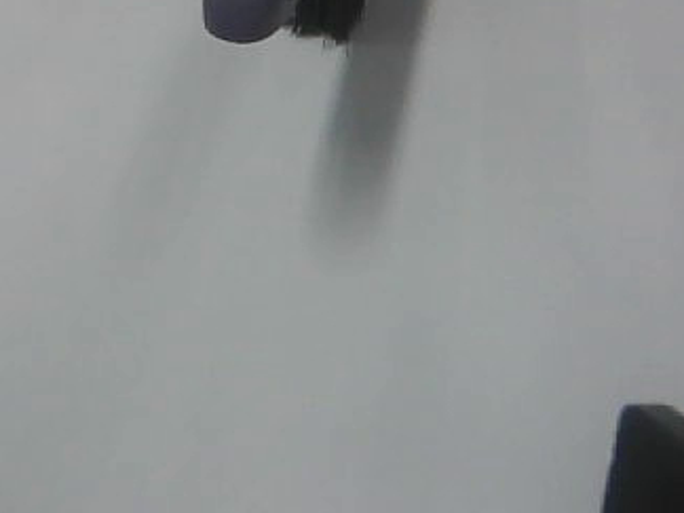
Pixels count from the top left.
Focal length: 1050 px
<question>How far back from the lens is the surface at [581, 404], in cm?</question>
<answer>39.1 centimetres.</answer>
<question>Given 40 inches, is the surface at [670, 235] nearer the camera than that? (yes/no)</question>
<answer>Yes.</answer>
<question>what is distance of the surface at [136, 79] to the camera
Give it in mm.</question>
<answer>474 millimetres.</answer>
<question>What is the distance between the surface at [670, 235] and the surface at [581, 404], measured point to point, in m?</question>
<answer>0.090 metres.</answer>
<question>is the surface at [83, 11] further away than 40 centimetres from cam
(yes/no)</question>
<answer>Yes.</answer>
